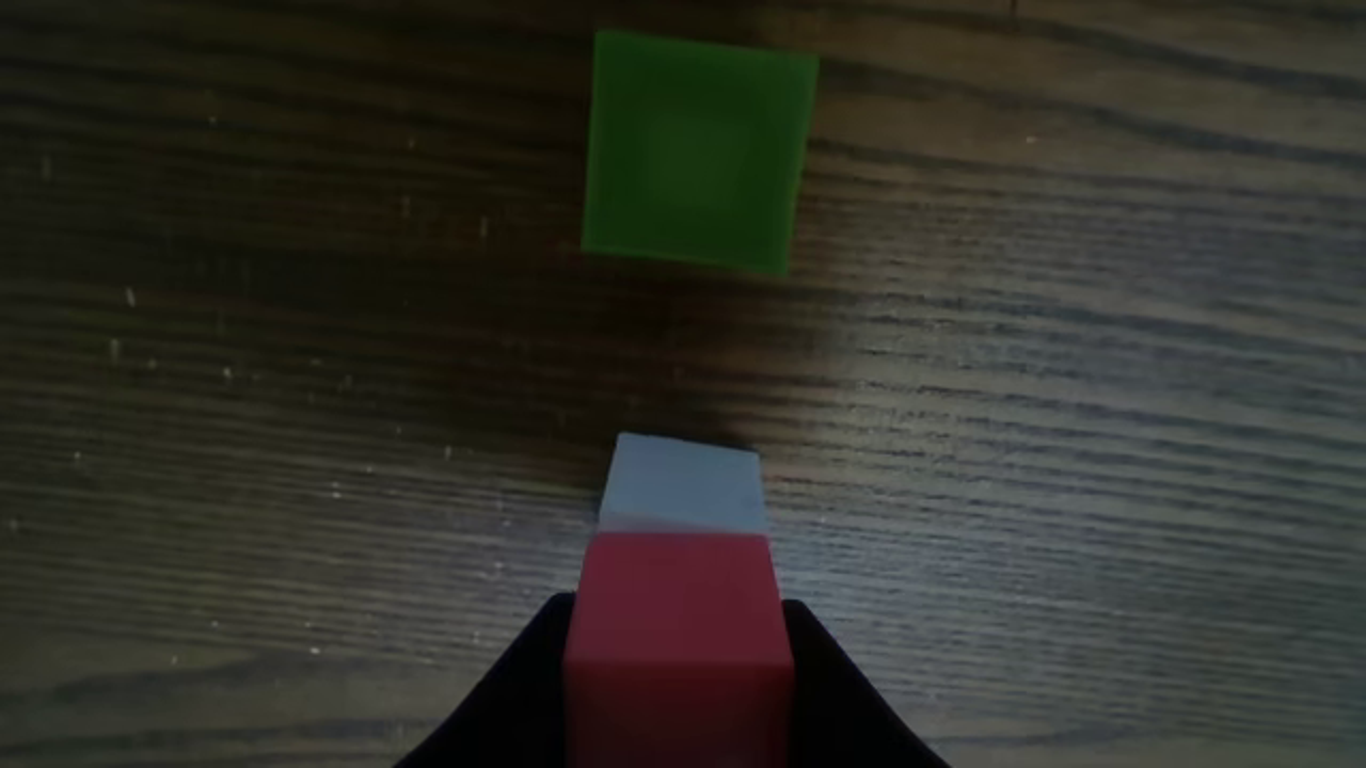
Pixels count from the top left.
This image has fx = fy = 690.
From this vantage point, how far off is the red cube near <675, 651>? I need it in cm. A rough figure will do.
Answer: 7 centimeters
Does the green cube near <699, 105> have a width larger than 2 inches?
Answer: no
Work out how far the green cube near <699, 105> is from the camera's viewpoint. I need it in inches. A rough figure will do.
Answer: 3 inches
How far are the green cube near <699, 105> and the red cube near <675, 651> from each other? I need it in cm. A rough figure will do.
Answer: 6 centimeters
